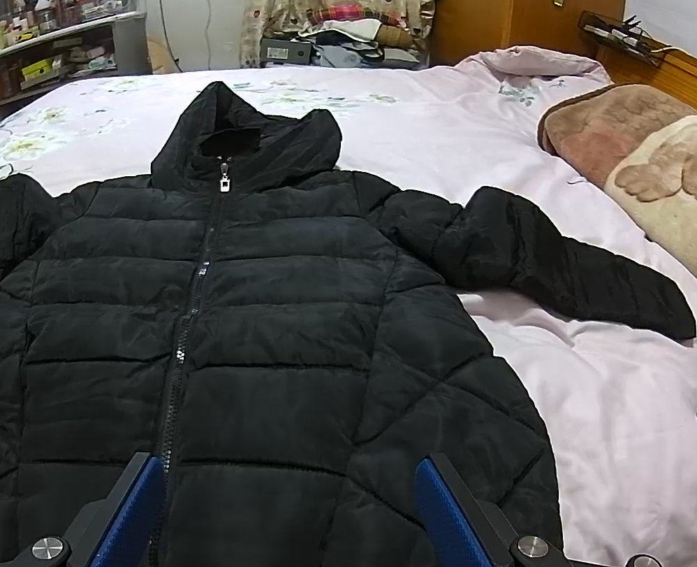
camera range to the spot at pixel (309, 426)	10 inches
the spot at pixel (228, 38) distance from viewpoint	73 inches
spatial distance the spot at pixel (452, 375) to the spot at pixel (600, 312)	10 inches
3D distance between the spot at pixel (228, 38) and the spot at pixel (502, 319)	81 inches
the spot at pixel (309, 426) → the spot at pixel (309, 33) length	76 inches
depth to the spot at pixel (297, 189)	21 inches
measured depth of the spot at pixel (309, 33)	68 inches
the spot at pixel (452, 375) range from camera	12 inches
